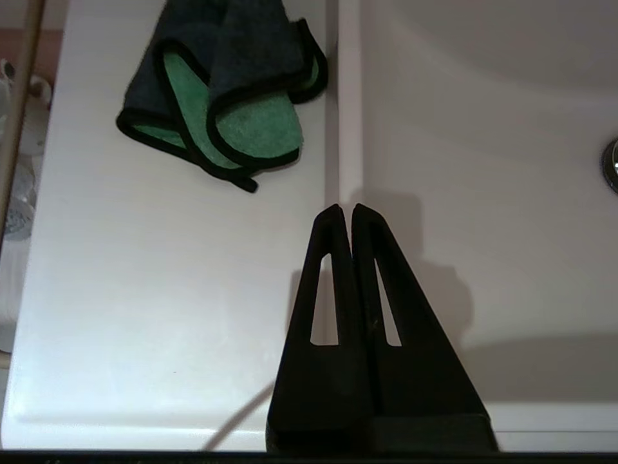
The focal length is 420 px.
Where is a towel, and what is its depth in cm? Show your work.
Position in the image: (234, 63)
Opposite edges: (149, 44), (294, 109)
Apparent span = sqrt((294 - 149)^2 + (109 - 44)^2) = 159 px
True span: about 11.3 cm
Distance = focal length * true span / apparent span = 420 * 11.3 / 159 = 29.8 cm
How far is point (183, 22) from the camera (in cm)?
30.4
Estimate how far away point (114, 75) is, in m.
0.33
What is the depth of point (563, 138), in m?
0.40
